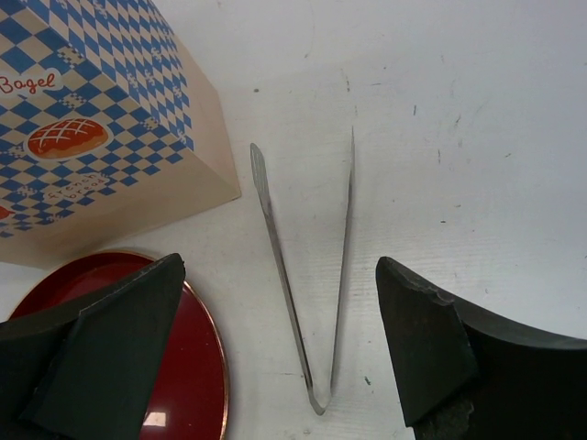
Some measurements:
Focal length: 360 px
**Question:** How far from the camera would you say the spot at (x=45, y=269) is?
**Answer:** 44.6 centimeters

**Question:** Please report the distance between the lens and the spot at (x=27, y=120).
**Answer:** 22.5 centimeters

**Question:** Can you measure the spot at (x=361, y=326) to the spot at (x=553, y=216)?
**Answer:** 20.1 centimeters

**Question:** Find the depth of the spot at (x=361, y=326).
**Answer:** 34.0 centimeters

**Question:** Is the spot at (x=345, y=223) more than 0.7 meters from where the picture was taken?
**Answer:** No

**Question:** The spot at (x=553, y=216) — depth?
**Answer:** 32.2 centimeters

